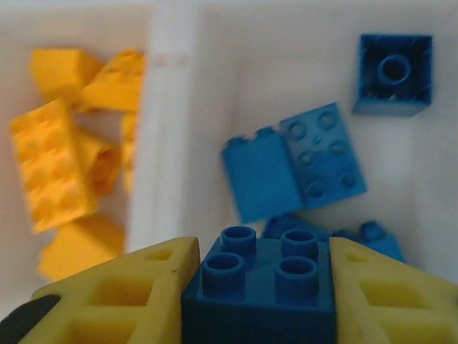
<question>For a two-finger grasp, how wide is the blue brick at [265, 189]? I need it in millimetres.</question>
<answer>Probably around 31 millimetres.</answer>
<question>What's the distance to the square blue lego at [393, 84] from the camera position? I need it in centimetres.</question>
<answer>I'd say 16.5 centimetres.</answer>
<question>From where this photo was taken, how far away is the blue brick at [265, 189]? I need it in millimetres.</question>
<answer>177 millimetres from the camera.</answer>
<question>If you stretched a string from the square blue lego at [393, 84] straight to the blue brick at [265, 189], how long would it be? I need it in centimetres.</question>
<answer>Best guess: 7.6 centimetres.</answer>
